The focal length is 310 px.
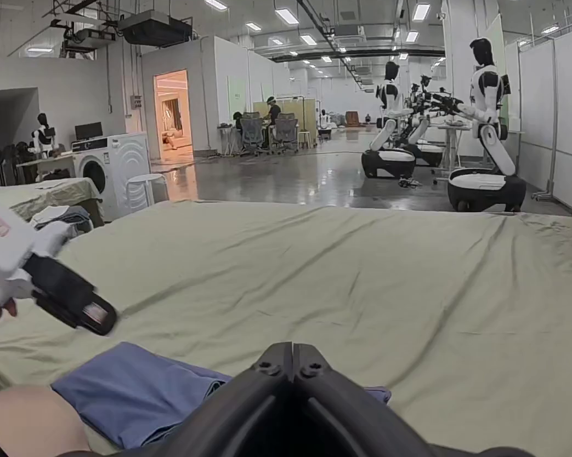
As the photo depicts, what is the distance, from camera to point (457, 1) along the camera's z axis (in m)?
4.46

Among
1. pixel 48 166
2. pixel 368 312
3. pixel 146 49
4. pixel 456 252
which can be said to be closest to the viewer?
pixel 368 312

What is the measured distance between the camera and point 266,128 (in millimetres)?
7224

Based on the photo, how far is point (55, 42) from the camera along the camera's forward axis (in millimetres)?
5499

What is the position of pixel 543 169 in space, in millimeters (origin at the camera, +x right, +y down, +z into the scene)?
(3052, -673, 2826)

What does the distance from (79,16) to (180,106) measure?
3725 millimetres

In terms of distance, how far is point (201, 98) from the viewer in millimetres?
7416

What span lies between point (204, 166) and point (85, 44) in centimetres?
469.6

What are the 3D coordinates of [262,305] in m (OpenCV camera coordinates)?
(-0.046, 0.156, 0.618)

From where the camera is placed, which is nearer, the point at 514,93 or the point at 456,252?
the point at 456,252

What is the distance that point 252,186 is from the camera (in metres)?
4.39

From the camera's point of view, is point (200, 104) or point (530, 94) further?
point (200, 104)

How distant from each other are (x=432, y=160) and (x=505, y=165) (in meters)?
2.58

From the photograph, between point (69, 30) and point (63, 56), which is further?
point (63, 56)

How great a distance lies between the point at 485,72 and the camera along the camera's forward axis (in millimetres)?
2015

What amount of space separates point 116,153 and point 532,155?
4803 millimetres

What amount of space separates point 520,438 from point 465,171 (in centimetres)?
281.9

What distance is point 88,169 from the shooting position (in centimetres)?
272.6

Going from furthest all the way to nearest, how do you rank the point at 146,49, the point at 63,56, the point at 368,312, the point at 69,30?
1. the point at 146,49
2. the point at 63,56
3. the point at 69,30
4. the point at 368,312

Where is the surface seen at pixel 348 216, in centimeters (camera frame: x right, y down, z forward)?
(23.5, -4.6, 115.8)

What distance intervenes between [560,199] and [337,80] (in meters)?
6.70

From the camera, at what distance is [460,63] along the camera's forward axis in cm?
492.9

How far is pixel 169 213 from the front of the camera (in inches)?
52.53
